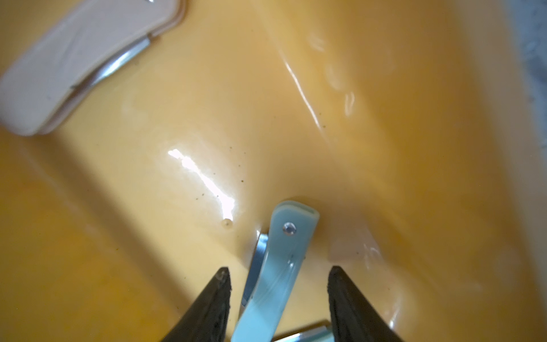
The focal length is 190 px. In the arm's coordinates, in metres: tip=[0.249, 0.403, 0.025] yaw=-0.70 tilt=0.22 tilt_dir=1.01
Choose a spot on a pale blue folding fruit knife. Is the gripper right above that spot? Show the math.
Pale blue folding fruit knife: at (284, 251)
Going straight down, the gripper lands at: (276, 270)
Gap right in the picture: about 0.004 m
Gap up in the picture: about 0.010 m
Picture right, in the arm's axes = (cos(yaw), sin(yaw)) = (cos(-0.70), sin(-0.70)) = (0.765, -0.644)
Picture up, in the arm's axes = (-sin(yaw), cos(yaw)) = (0.644, 0.765)
Move = gap right * picture right + gap up * picture up = 0.004 * (0.765, -0.644) + 0.010 * (0.644, 0.765) = (0.010, 0.005) m
New position = tip + move = (0.249, 0.403) + (0.010, 0.005) = (0.259, 0.408) m
Length of the move = sqrt(0.010^2 + 0.005^2) = 0.011 m
Lined up (within 0.02 m)? 0.011 < 0.02, so yes
